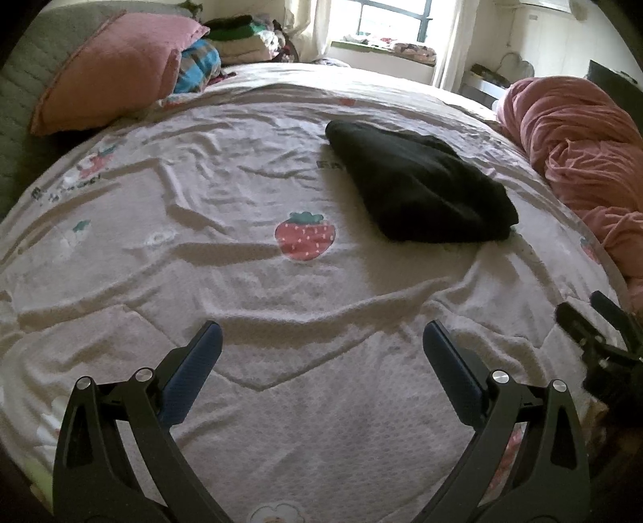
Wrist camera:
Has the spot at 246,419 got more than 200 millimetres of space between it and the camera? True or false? false
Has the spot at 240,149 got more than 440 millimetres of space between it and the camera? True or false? false
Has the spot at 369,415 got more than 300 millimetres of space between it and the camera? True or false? false
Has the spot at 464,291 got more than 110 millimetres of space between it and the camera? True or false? true
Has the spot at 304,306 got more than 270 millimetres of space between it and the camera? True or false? false
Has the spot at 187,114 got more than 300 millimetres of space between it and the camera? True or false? true
